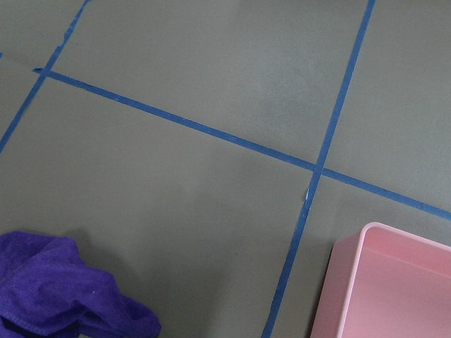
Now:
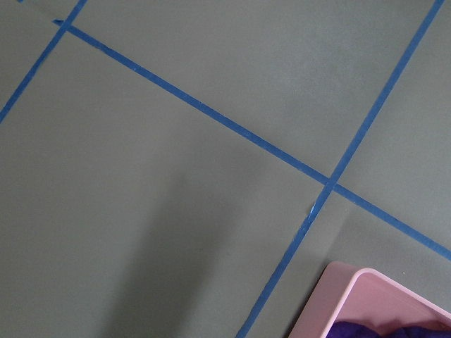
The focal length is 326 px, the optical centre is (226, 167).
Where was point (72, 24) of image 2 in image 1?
[51, 70]
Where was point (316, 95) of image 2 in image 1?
[287, 94]
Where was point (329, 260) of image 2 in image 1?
[334, 240]
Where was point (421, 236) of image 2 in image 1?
[411, 201]
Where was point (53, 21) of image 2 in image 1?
[33, 70]
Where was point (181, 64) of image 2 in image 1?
[160, 88]
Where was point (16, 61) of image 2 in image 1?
[0, 111]
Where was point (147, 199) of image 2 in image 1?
[148, 216]
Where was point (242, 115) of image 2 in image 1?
[224, 122]
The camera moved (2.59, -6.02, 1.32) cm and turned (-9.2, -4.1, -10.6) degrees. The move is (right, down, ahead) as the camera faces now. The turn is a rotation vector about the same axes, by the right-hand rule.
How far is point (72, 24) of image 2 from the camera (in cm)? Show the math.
Match in image 1: (51, 70)
Lens distortion: small
Without the rotation = (51, 70) rotated by (9.2, 4.1, 10.6) degrees = (95, -16)
Shift in y = -16 - 24 = -40 px
Pixels from centre = -16 - 167 = -183 px
Depth = (focal length * move down - pixels from centre * move ahead) / shift = (326 * (-6.02) - (-183) * 1.32) / (-40) = (-1962.52 - (-241.56)) / (-40) = -1720.96 / (-40) = 43.0 cm
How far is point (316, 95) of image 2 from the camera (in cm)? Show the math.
Match in image 1: (287, 94)
Lens distortion: small
Without the rotation = (287, 94) rotated by (9.2, 4.1, 10.6) degrees = (333, 51)
Shift in y = 51 - 95 = -44 px
Pixels from centre = 51 - 167 = -116 px
Depth = (focal length * move down - pixels from centre * move ahead) / shift = (326 * (-6.02) - (-116) * 1.32) / (-44) = (-1962.52 - (-153.12)) / (-44) = -1809.4 / (-44) = 41.1 cm
